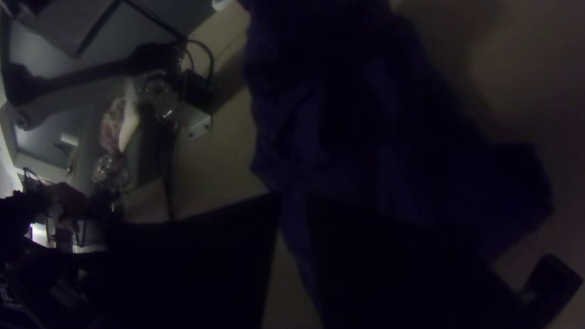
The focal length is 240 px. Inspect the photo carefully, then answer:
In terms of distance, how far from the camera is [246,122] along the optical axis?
0.301 metres

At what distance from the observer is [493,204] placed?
4.96 inches

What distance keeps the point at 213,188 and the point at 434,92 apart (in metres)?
0.284

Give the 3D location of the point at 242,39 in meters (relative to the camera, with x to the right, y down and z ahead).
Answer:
(-0.086, -0.208, 0.352)

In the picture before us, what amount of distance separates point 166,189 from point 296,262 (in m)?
0.268

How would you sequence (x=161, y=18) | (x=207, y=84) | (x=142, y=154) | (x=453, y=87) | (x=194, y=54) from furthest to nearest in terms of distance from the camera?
1. (x=142, y=154)
2. (x=161, y=18)
3. (x=194, y=54)
4. (x=207, y=84)
5. (x=453, y=87)

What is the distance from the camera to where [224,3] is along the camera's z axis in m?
0.417

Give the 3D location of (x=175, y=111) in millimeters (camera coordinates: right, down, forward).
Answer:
(-175, -75, 314)

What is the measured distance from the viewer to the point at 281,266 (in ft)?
0.765

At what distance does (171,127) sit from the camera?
39.8cm

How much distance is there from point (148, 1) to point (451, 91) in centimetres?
109.4

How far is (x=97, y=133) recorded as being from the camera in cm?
157.1

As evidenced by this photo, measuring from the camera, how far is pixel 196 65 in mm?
415

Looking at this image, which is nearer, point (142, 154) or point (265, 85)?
point (265, 85)

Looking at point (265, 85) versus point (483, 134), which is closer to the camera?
point (483, 134)

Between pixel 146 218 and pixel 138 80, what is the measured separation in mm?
277

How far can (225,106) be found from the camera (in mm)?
332

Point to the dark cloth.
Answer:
(378,114)
